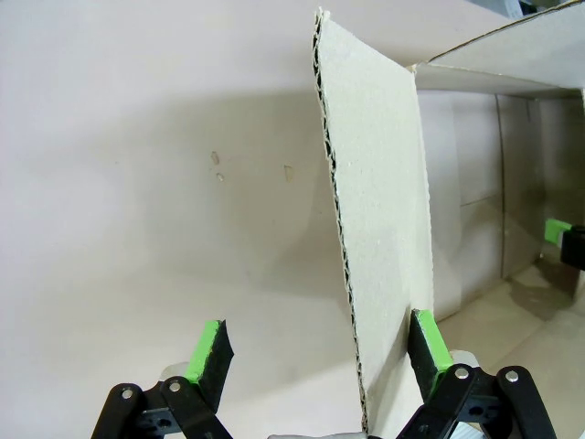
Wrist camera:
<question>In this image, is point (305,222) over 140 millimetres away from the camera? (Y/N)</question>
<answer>Y</answer>
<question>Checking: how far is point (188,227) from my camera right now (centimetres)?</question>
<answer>roughly 24 centimetres</answer>
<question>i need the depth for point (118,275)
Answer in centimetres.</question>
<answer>roughly 22 centimetres</answer>
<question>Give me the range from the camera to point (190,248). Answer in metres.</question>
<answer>roughly 0.24 metres</answer>
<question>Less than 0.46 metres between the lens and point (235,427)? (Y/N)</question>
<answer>Y</answer>
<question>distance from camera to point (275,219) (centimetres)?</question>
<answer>roughly 26 centimetres</answer>
